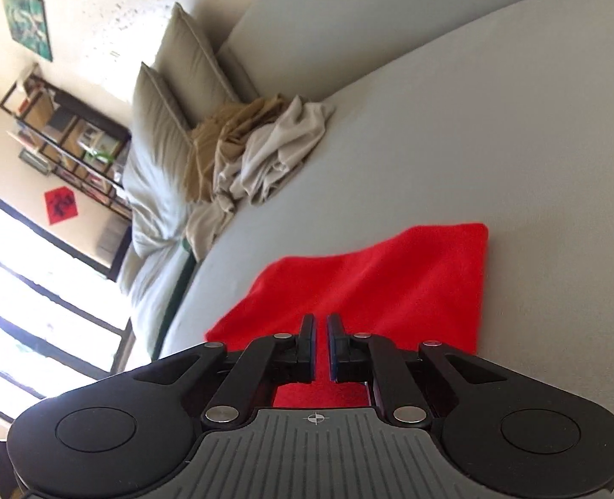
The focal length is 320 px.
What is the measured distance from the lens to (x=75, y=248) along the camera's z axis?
8.458 feet

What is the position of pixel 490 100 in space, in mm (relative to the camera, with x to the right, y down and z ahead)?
(135, -112, 190)

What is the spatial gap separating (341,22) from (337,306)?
45.9cm

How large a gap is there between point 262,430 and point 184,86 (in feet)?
2.616

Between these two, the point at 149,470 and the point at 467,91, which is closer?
the point at 149,470

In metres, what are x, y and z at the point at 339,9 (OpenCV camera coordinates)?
(0.046, -0.376, 0.393)

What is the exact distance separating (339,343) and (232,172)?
19.14 inches

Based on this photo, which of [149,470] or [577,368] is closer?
[149,470]

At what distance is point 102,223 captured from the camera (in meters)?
2.711

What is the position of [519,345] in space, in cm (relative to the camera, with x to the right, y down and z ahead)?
(8.9, 4.1, 10.8)

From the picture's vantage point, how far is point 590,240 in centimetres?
9.9

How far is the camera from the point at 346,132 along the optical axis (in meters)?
0.354

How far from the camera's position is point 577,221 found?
0.108m

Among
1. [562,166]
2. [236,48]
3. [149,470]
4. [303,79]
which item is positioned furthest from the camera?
[236,48]

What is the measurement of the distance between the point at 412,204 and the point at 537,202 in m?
0.090

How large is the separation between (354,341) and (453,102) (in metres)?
0.223

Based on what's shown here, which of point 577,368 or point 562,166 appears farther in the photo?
point 562,166

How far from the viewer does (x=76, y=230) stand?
257.0 centimetres

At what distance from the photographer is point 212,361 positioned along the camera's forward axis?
80 mm

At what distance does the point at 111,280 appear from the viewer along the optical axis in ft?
9.003

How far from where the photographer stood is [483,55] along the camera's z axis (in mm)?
220

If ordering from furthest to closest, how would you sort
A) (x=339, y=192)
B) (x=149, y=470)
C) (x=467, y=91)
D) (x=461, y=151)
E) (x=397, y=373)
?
(x=339, y=192) → (x=467, y=91) → (x=461, y=151) → (x=397, y=373) → (x=149, y=470)

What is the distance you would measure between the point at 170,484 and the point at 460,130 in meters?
0.248
